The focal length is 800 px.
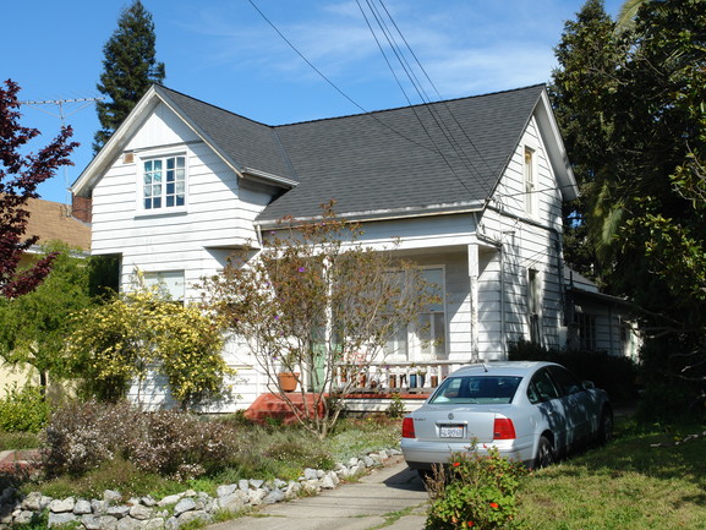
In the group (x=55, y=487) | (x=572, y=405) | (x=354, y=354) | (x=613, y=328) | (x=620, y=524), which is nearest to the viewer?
(x=620, y=524)

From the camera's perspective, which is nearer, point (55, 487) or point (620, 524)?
point (620, 524)

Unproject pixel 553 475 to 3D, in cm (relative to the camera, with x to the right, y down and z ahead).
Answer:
(239, 250, 960)

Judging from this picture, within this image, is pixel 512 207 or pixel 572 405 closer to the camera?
pixel 572 405

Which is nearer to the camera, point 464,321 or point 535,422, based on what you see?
point 535,422

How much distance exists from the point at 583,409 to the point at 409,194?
6.92 m

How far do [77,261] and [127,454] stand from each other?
37.8 ft

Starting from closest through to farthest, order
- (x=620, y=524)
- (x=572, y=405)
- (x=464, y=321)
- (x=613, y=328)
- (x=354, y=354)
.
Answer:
(x=620, y=524), (x=572, y=405), (x=354, y=354), (x=464, y=321), (x=613, y=328)

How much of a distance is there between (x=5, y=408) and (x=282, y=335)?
23.5ft

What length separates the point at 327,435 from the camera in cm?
1407

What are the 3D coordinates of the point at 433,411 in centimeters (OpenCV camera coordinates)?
(104, 189, 1037)

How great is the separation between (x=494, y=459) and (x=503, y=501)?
0.63 m

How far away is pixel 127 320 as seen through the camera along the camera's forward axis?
17.3 m

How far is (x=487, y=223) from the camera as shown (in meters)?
17.1

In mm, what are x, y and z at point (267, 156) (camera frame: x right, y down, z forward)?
(-2185, -2778, 20446)

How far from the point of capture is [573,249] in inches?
1311

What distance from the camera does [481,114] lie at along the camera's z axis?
20080 millimetres

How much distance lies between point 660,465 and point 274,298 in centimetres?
650

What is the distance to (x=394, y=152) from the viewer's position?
779 inches

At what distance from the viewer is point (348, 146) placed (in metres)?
21.1

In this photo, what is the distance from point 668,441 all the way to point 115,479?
7477mm

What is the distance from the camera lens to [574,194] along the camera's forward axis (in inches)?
870

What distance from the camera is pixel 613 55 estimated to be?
11817 millimetres
